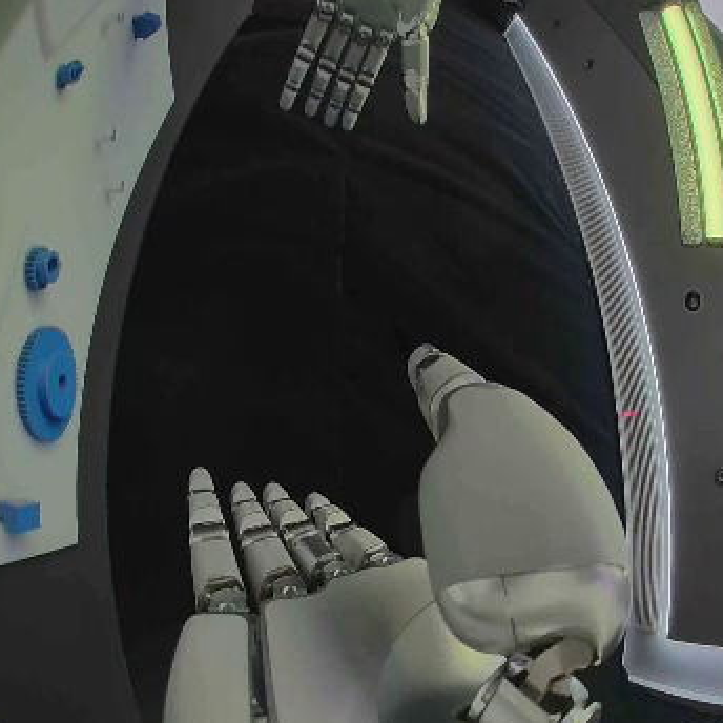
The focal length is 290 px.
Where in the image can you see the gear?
[47,381]

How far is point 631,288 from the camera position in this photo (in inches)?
33.72

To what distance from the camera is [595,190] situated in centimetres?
102.9

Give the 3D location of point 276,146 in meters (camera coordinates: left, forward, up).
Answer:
(0.237, 0.675, 0.459)

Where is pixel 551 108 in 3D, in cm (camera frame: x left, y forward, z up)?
(-112.5, 127.9, 133.6)

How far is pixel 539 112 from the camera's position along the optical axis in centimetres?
135.5

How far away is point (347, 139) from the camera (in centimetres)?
76.1

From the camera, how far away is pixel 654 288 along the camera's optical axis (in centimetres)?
77.8

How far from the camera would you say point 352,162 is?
734mm

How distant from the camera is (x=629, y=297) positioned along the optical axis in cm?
86.1

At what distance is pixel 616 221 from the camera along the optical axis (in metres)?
0.933
